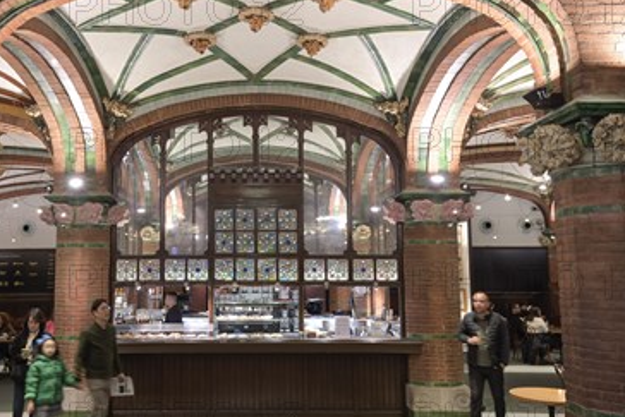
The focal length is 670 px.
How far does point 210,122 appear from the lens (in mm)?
9929

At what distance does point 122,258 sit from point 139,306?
70.8 inches

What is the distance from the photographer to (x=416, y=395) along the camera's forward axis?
29.0 feet

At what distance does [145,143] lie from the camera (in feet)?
32.8

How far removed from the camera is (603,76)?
487 centimetres

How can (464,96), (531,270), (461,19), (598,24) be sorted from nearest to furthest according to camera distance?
(598,24), (461,19), (464,96), (531,270)

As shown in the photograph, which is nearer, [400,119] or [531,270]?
[400,119]

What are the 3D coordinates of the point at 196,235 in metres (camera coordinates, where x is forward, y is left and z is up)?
(9.65, 1.71, -0.40)

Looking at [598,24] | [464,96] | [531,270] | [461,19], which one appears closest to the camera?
[598,24]

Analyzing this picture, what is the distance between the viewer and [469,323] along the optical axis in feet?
25.8

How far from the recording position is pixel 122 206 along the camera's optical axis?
931 centimetres

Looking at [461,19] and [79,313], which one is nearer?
[461,19]

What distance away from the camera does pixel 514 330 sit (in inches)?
708

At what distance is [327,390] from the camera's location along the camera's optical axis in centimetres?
908

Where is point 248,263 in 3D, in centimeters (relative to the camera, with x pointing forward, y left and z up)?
(951, 93, -79)

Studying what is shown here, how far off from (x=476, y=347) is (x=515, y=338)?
11049 mm

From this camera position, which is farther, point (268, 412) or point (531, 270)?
point (531, 270)

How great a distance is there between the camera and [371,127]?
9.91 metres

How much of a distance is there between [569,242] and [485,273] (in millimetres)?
15617

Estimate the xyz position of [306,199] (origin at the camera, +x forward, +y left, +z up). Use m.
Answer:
(10.21, 0.11, 0.13)

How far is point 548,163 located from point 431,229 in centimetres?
433

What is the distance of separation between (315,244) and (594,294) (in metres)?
5.32

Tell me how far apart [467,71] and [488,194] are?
40.9 ft
